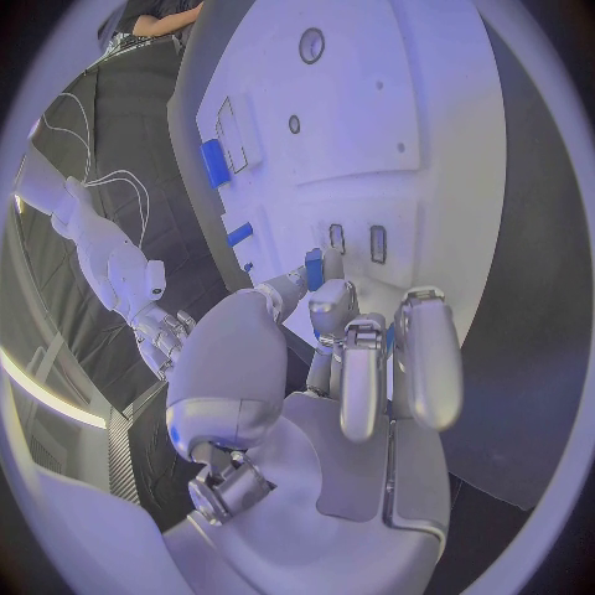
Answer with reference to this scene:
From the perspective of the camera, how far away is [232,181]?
0.226 metres

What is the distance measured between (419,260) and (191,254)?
3.931 feet

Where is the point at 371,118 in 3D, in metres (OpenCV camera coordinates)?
(0.040, -0.084, 0.072)

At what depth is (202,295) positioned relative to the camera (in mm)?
1130

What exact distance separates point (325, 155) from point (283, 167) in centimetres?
5.8

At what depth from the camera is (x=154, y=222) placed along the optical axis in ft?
2.268

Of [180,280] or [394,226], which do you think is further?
[180,280]

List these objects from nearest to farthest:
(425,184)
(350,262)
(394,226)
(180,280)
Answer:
(425,184) → (394,226) → (350,262) → (180,280)

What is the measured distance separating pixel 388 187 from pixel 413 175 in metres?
0.018

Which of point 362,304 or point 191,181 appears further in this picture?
point 191,181

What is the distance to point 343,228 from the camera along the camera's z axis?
12.7cm

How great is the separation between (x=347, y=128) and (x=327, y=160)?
2.5cm

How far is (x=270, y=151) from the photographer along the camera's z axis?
0.479ft

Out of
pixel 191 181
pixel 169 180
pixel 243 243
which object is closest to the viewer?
pixel 243 243

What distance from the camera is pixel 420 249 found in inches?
3.79

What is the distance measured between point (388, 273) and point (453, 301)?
53 mm

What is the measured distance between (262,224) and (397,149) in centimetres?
17.5

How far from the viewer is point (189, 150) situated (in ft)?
1.041

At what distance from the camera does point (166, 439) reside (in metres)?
0.616

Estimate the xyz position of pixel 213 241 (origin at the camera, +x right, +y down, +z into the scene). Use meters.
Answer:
(-0.279, -0.146, 0.482)

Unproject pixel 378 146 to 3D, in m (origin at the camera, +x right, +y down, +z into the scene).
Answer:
(0.045, -0.071, 0.078)

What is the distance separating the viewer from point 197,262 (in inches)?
39.95

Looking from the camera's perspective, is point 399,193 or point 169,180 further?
point 169,180
